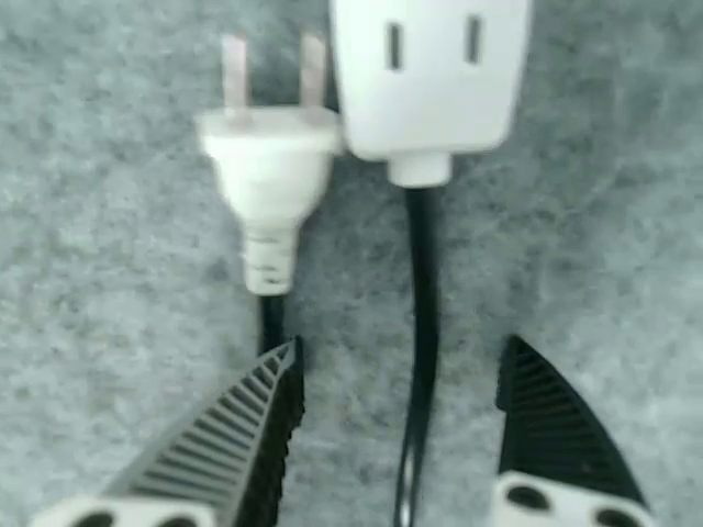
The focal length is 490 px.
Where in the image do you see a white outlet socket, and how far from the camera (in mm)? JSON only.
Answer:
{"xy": [428, 77], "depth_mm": 79}

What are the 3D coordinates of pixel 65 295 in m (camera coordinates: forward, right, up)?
(0.110, -0.063, -0.007)

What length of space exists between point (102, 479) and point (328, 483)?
59 mm

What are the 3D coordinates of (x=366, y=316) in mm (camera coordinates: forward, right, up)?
(114, 4, -12)

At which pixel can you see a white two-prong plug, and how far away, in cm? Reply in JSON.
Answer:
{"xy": [269, 165], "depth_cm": 8.8}

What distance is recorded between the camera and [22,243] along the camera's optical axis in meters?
0.10

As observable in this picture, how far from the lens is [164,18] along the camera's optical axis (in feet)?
0.30

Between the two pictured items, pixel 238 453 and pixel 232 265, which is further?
pixel 232 265

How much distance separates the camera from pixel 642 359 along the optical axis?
121 millimetres

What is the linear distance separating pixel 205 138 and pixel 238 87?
0.01 m

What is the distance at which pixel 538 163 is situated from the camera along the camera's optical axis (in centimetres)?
10.2

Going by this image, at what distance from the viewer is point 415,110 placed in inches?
3.19

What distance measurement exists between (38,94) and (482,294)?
3.92 inches

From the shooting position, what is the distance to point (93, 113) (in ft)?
0.32

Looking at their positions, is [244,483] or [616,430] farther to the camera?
[616,430]

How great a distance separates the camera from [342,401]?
123 millimetres

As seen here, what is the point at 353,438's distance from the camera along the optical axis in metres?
0.13

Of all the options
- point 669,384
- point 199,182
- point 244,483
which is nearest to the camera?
point 244,483

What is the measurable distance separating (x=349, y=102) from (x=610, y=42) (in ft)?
0.17
